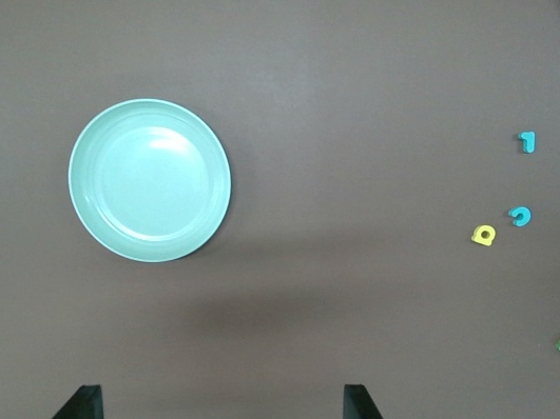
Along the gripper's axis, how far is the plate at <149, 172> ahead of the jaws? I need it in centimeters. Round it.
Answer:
About 36 centimeters along the axis.
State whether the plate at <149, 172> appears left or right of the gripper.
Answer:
left
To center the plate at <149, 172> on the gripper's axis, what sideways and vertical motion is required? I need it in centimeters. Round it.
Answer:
It's 12 centimeters left and 12 centimeters up in the gripper's frame.
